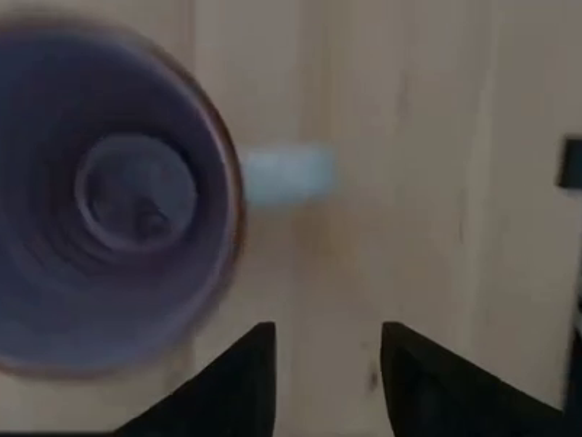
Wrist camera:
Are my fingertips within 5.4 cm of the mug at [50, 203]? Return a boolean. False
